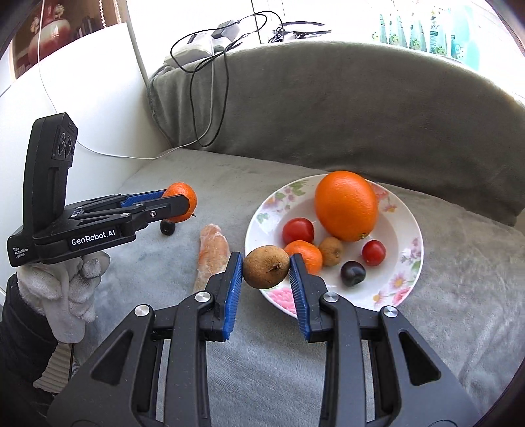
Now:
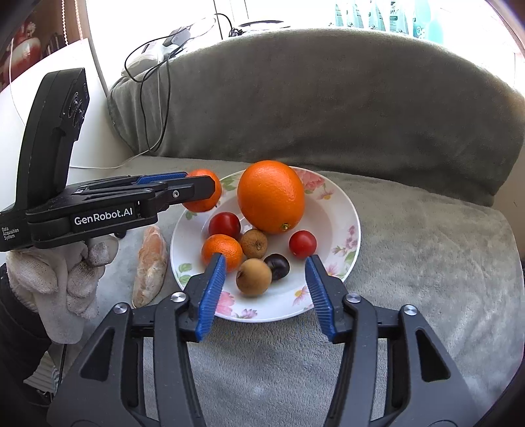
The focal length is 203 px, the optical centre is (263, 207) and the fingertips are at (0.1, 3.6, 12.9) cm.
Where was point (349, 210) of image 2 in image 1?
[412, 223]
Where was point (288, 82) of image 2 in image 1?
[357, 94]
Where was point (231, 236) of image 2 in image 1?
[311, 243]
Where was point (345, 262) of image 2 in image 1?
[412, 270]
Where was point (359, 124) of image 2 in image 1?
[415, 142]
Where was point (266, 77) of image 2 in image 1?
[335, 86]
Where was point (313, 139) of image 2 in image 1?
[372, 151]
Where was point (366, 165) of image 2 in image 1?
[416, 180]
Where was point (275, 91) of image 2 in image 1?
[341, 102]
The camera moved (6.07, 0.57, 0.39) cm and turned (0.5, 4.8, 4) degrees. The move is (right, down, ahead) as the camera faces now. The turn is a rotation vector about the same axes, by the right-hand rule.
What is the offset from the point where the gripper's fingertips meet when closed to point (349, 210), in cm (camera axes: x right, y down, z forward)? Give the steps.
Match in image 1: (412, 223)
Lens distortion: too large to triangulate
Depth ≈ 17.6 cm
Right of the camera ≈ 8.0 cm
Down from the camera ≈ 0.2 cm
Offset = (right, down, depth) − fingertips = (8.0, 0.2, 17.6) − (0.1, 3.6, 12.9) = (7.9, -3.4, 4.7) cm
If I closed now, would that point be between the fingertips? no
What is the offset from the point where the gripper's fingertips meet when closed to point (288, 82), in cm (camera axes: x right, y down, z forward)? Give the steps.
Match in image 1: (357, 94)
Lens distortion: too large to triangulate
Depth ≈ 21.9 cm
Right of the camera ≈ 3.2 cm
Down from the camera ≈ -15.7 cm
Offset = (right, down, depth) − fingertips = (3.2, -15.7, 21.9) − (0.1, 3.6, 12.9) = (3.1, -19.3, 9.0) cm
If I closed now, would that point be between the fingertips? no
